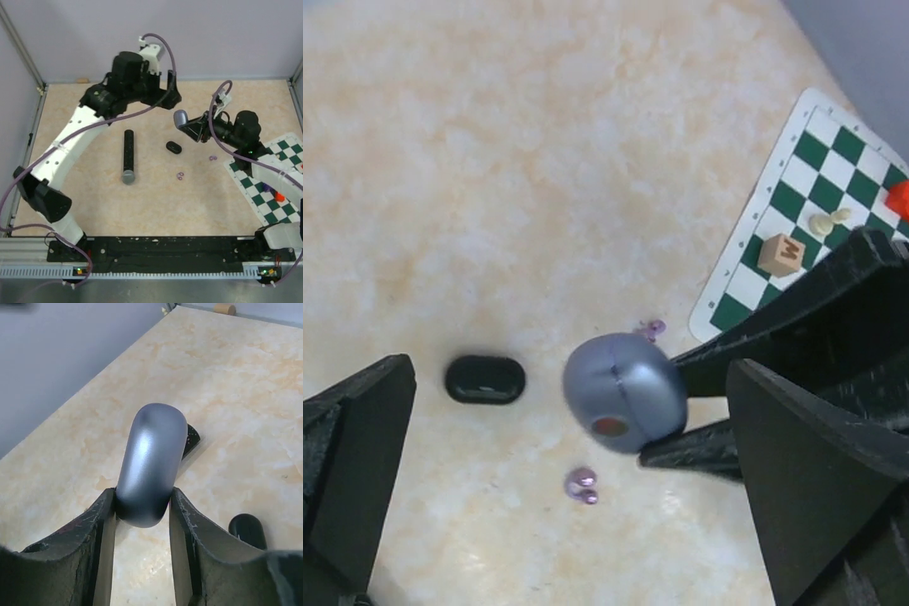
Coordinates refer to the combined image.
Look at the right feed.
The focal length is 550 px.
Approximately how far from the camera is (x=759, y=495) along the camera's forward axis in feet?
0.408

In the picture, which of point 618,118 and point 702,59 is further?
point 702,59

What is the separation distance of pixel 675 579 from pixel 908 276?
14.49 inches

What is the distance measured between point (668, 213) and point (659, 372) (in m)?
0.349

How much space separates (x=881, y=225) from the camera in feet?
2.056

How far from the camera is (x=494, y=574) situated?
16.77 inches

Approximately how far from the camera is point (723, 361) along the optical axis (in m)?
0.241

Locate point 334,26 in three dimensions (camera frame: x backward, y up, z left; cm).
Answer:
(-46.9, 24.9, 24.4)

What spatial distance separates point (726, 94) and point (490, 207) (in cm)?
29.3

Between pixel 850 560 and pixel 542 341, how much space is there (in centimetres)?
40.0

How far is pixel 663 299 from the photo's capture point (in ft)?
1.714

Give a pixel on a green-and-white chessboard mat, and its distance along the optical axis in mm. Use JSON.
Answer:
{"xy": [806, 149], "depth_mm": 615}

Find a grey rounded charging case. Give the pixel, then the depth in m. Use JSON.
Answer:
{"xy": [625, 392], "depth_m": 0.213}

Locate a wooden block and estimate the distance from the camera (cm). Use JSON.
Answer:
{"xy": [781, 252], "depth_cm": 53.9}

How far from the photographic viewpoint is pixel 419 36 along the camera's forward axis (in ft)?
1.621

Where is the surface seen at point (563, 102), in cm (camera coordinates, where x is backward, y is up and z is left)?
(-53.0, 19.6, 4.2)

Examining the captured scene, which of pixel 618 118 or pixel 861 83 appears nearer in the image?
pixel 618 118

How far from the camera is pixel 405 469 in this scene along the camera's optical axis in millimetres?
419

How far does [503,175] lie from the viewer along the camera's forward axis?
494mm

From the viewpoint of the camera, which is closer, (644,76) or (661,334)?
(661,334)
